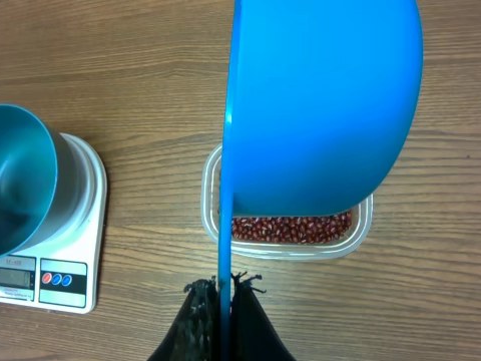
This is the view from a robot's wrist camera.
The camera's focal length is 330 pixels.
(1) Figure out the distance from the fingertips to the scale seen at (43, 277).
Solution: Around 39.6 cm to the scale seen at (43, 277).
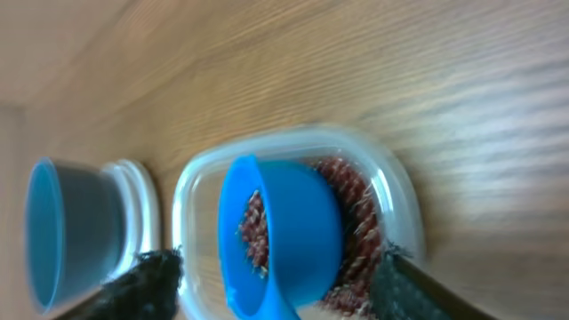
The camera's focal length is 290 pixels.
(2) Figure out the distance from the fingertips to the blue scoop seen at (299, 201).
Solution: Around 4.3 cm to the blue scoop seen at (299, 201).
